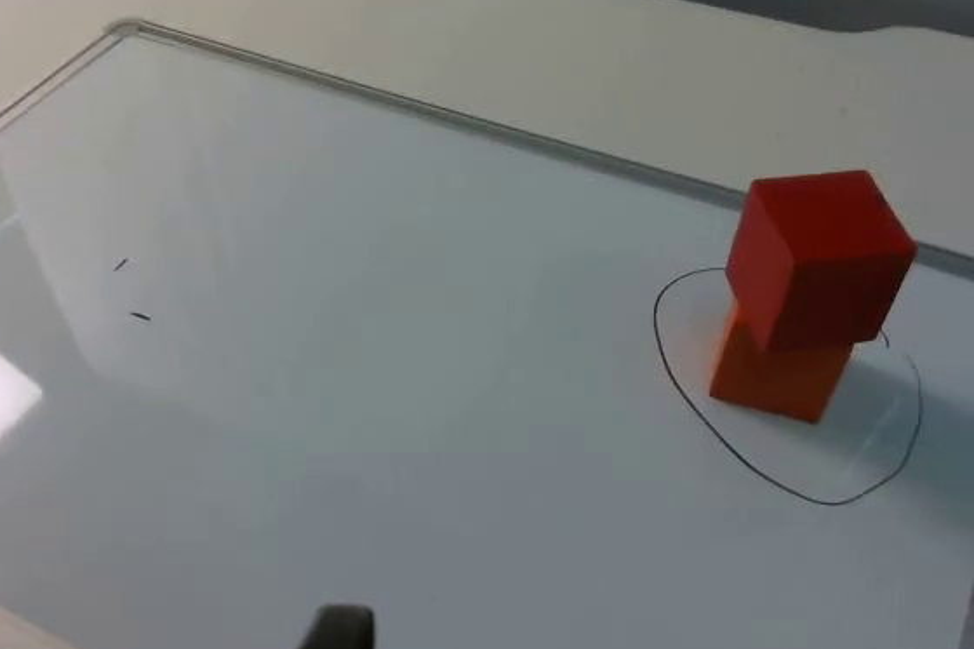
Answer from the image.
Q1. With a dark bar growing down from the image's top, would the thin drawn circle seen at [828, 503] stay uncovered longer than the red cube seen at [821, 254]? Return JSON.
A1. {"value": "yes"}

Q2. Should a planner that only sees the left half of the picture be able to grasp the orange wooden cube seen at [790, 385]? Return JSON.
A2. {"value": "no"}

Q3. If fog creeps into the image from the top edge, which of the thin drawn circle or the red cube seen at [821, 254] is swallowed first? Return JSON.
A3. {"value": "the red cube"}

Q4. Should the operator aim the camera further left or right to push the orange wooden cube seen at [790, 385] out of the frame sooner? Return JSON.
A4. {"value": "left"}

